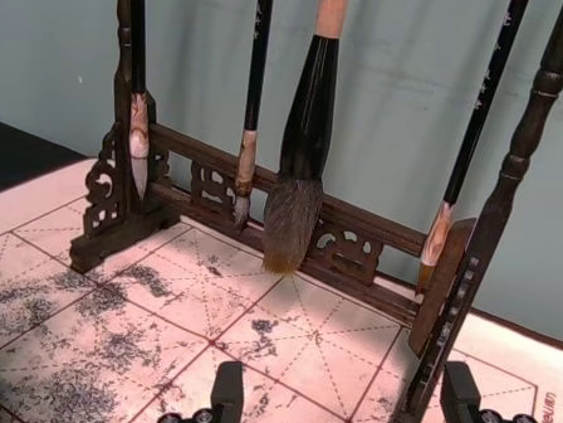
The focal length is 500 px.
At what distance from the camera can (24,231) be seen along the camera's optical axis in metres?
0.40

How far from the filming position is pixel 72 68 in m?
0.49

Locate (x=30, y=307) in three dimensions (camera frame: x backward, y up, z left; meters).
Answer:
(-0.333, -0.063, 0.163)

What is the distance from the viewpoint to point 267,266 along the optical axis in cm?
30.2

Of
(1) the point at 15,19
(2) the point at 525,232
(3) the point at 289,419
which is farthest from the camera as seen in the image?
(1) the point at 15,19

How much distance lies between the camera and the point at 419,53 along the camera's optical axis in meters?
0.34

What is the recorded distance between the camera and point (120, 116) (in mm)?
345

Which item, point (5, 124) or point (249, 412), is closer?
point (249, 412)

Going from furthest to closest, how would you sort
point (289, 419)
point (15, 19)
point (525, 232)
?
point (15, 19), point (525, 232), point (289, 419)

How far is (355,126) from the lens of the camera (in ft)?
1.25

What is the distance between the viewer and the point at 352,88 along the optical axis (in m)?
0.37

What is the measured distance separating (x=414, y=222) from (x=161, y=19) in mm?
269

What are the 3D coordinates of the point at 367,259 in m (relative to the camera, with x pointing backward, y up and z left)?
(-0.292, -0.029, -0.052)

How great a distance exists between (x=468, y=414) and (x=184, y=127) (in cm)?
37.5

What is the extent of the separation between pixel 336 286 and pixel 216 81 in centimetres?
21.5

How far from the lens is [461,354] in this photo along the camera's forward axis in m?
0.34

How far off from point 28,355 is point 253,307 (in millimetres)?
142

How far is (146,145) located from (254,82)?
0.10 meters

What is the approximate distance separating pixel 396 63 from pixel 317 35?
0.13 meters

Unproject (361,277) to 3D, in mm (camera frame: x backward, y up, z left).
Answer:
(-299, -40, -49)

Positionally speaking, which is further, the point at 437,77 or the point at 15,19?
the point at 15,19

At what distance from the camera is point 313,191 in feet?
0.88
